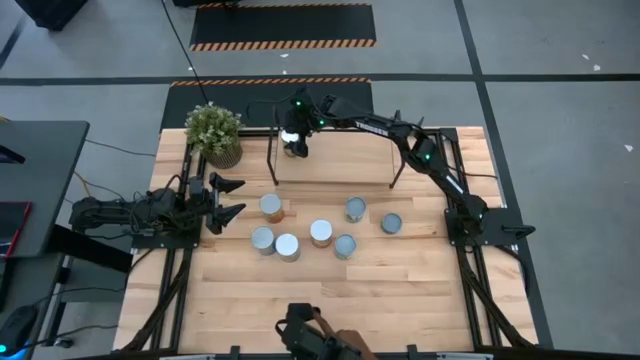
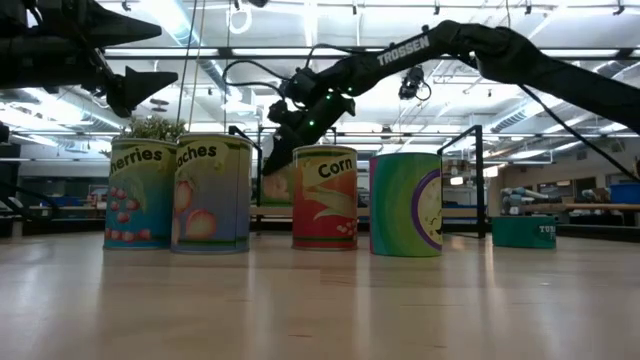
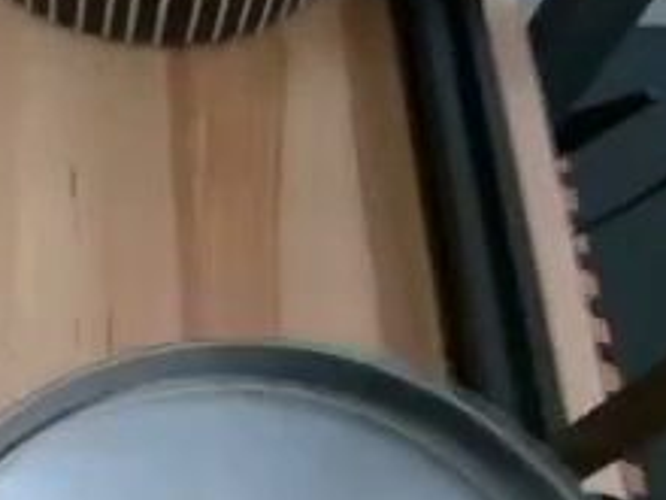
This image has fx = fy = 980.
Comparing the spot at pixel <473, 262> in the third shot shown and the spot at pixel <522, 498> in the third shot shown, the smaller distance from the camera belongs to the spot at pixel <522, 498> in the third shot shown.
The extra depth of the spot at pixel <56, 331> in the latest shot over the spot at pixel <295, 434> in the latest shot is 15.1 cm.
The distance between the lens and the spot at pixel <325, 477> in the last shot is 8.2 cm.
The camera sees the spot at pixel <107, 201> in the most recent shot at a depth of 25.7 cm.
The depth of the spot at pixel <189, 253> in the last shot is 25.5 cm.
